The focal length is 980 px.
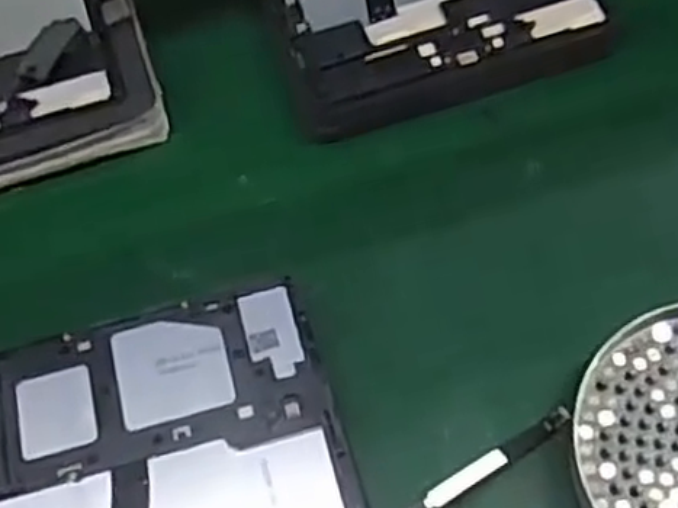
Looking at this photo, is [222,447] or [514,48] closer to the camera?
[222,447]

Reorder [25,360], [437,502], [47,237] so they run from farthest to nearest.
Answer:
1. [47,237]
2. [25,360]
3. [437,502]

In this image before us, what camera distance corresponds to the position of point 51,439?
361 mm

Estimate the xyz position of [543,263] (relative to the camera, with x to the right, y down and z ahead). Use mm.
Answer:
(85, 4, 405)

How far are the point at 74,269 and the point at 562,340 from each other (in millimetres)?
201

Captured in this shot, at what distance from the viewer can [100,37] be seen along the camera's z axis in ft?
1.56

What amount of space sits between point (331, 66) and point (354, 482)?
0.664 feet

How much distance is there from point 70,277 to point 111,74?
4.44 inches

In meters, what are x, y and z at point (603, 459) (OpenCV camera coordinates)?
(0.096, 0.074, 0.354)

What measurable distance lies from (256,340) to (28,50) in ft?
0.65

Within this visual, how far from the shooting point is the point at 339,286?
1.340ft

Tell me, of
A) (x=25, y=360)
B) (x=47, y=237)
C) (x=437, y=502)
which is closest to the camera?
(x=437, y=502)

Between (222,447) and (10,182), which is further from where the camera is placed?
(10,182)

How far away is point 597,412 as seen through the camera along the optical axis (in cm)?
36.4

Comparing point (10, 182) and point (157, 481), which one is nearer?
point (157, 481)

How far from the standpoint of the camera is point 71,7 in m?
0.48

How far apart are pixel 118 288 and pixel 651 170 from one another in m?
0.23

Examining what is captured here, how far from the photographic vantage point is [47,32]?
47.3cm

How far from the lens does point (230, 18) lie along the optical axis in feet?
1.67

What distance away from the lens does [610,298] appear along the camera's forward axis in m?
0.39

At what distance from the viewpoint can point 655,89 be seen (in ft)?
1.51

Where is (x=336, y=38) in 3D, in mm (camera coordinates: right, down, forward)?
(-1, -102, 465)

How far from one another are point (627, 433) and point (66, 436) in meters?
0.20
